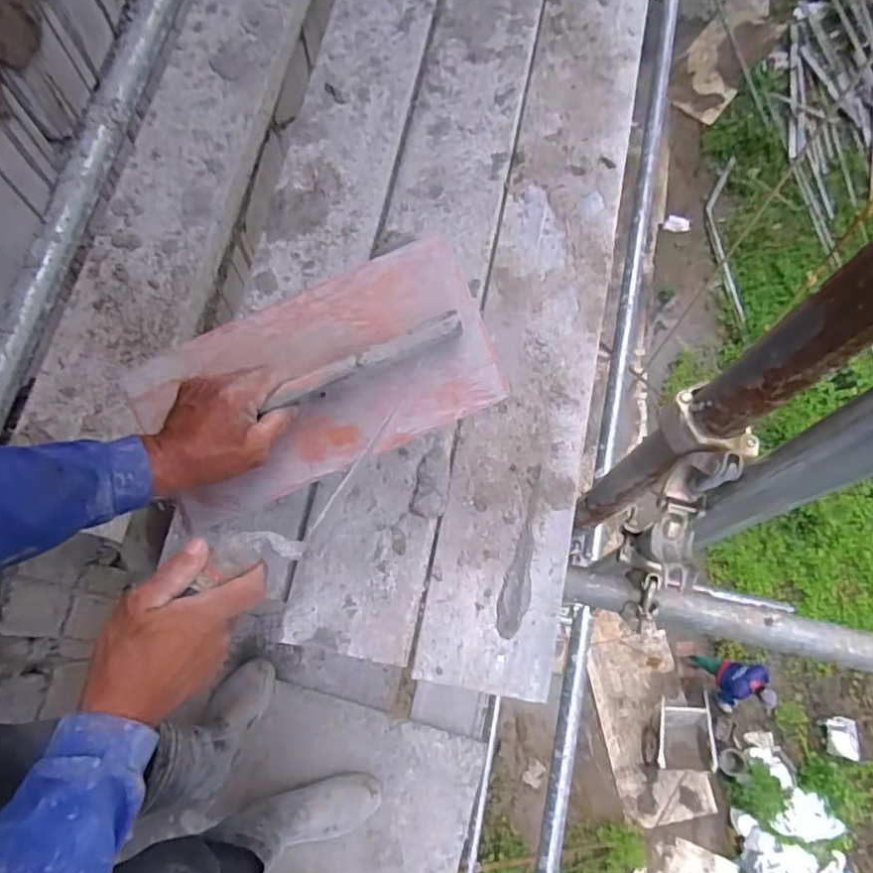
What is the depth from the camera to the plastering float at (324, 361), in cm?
52.8
